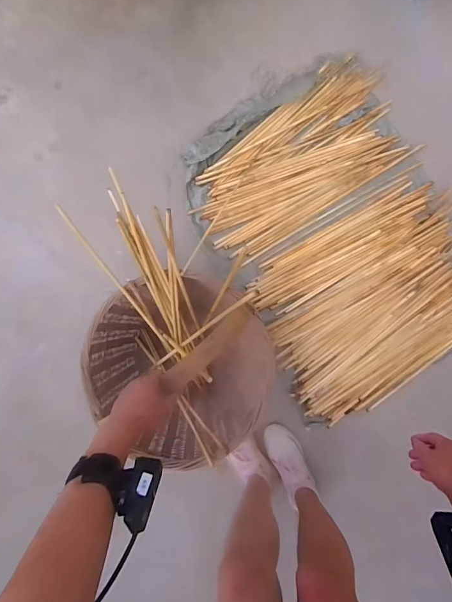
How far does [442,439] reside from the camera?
1.927 feet

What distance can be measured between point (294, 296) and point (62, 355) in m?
0.673

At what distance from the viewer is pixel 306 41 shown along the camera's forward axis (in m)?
1.144

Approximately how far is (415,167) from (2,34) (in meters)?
1.303

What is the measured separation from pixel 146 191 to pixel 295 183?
17.40 inches

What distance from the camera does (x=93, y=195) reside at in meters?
1.045

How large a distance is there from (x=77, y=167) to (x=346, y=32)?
100.7 centimetres

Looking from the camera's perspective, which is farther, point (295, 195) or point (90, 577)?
point (295, 195)

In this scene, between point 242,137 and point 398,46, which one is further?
point 398,46

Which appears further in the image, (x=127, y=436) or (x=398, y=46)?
(x=398, y=46)

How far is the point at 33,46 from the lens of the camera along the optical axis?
1015 mm

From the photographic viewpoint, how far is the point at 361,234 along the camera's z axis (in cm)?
106.7

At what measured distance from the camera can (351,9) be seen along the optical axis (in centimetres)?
111.0

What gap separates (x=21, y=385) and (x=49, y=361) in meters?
0.097

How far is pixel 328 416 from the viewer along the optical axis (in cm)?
109.3

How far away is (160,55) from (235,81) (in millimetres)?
276

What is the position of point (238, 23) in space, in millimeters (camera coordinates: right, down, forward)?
(41, -942, 1122)

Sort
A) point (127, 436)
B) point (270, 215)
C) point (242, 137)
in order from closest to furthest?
point (127, 436)
point (242, 137)
point (270, 215)

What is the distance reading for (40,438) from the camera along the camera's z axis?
1.109m

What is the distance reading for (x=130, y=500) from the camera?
1.455ft

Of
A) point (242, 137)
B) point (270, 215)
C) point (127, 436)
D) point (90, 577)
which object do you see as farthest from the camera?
point (270, 215)

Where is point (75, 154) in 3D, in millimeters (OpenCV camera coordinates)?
(-441, -434, 1049)

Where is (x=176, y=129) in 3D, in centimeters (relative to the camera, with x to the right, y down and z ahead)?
(-14.1, -49.2, 99.2)
